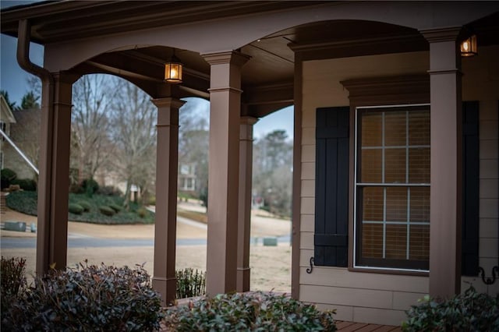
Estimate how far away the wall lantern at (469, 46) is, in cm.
576.6
